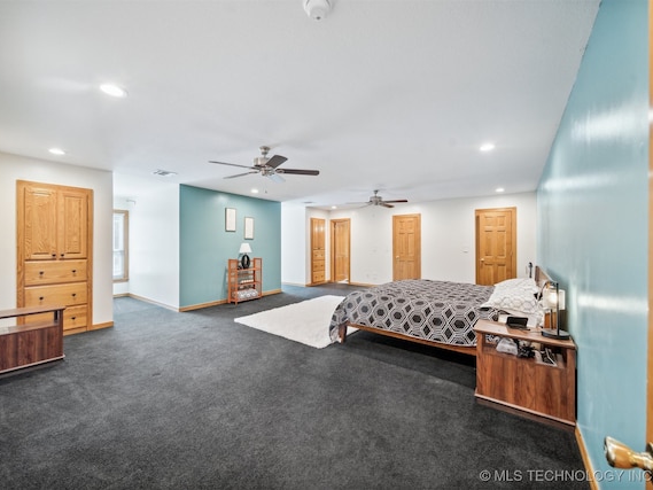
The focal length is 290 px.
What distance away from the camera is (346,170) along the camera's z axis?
4.45 m

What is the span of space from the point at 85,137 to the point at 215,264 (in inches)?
136

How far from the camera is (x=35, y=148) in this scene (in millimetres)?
3444

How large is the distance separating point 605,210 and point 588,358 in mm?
917

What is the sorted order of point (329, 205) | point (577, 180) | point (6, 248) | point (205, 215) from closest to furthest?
point (577, 180) → point (6, 248) → point (205, 215) → point (329, 205)

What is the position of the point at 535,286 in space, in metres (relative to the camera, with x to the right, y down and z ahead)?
(2.48, 0.49, 3.49)

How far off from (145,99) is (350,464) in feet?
9.85

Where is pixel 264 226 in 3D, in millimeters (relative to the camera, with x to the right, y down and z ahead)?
(-1568, -461, 7246)

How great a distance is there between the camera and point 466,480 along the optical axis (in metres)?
1.65

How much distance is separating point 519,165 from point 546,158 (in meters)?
0.39

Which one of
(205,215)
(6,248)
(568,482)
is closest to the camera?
(568,482)

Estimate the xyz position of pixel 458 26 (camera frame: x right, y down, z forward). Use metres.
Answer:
(0.70, -1.16, 1.56)

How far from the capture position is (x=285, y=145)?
331 centimetres

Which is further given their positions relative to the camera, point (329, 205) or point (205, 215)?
point (329, 205)

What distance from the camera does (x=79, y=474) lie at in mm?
1663

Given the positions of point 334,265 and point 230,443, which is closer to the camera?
point 230,443

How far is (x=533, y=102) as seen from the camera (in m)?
2.38

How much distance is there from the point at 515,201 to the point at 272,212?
568 centimetres

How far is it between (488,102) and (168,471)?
3430 millimetres

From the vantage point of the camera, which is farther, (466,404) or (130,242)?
(130,242)

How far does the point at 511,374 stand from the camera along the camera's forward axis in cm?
231

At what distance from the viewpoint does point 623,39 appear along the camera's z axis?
1.16 m

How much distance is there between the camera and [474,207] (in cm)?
691
